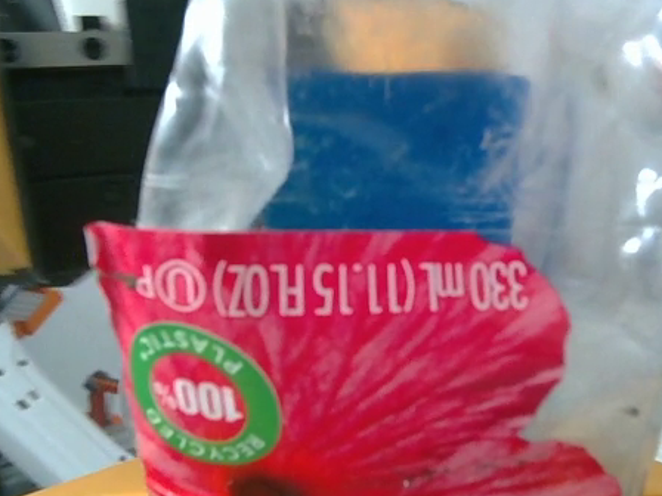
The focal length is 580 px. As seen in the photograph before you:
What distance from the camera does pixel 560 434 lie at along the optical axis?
0.054 metres

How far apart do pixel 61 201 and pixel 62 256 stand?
0.046 feet

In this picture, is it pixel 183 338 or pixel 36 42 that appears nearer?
pixel 183 338

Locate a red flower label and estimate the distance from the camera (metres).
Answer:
(398, 415), 0.053 metres

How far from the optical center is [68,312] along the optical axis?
0.759 m

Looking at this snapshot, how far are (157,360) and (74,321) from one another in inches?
30.72

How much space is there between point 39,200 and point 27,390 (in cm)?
36.8

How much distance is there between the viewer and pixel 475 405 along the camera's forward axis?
0.053 meters

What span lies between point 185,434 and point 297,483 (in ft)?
0.037

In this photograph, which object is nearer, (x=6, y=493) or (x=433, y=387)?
(x=433, y=387)

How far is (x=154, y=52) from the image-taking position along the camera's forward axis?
154mm

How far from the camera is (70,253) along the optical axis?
0.513 ft

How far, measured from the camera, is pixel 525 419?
5.3cm

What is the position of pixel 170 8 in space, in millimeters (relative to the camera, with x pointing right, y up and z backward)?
(-41, 62, -154)

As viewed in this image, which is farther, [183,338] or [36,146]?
[36,146]

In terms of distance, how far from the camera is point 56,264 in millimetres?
155

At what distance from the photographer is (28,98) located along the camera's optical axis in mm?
154

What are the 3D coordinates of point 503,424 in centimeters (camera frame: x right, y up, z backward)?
(1.6, -1.7, -5.3)
